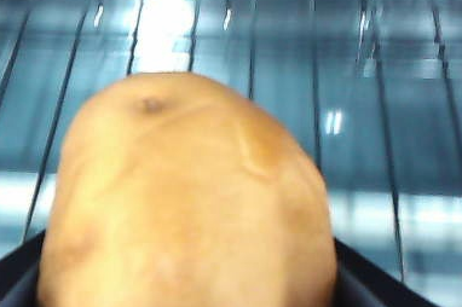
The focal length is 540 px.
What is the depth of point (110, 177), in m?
0.09
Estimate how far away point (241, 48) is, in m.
0.29
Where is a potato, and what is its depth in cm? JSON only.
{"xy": [189, 250], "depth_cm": 8.5}
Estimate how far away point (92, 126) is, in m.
0.10
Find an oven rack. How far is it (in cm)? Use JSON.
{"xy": [157, 27], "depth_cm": 30.3}
